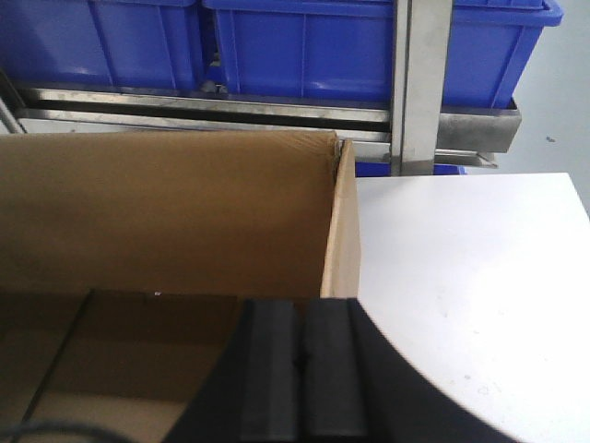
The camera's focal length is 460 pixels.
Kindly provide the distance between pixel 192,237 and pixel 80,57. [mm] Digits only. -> 426
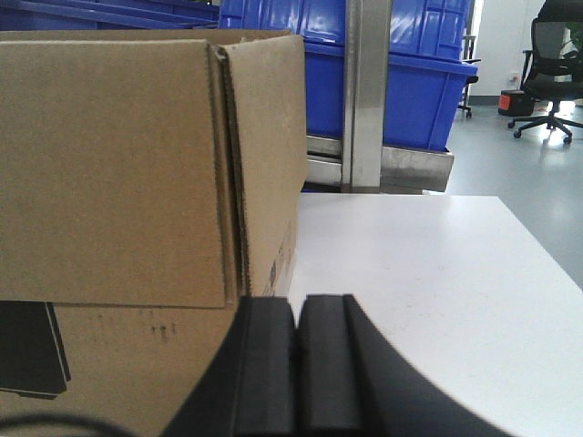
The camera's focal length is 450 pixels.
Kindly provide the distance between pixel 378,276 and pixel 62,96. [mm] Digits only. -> 389
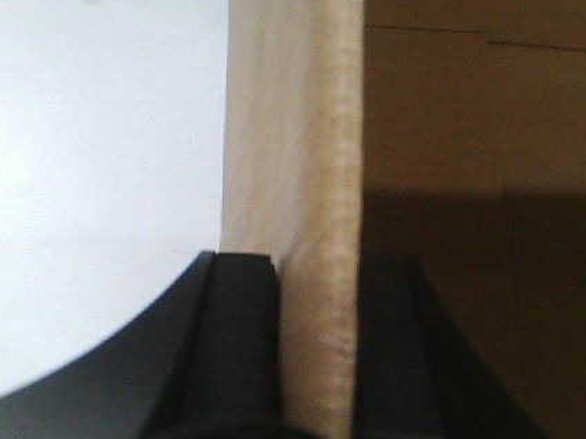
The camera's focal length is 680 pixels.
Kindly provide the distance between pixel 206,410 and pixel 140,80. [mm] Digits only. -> 498
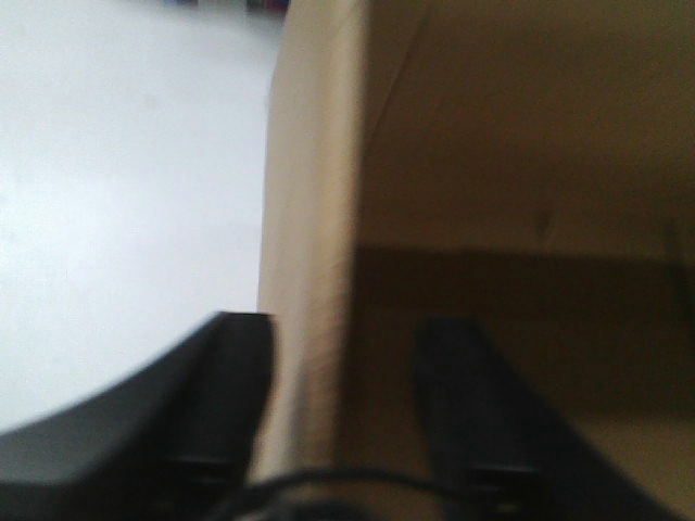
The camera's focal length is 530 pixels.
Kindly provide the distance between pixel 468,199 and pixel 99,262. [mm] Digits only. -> 273
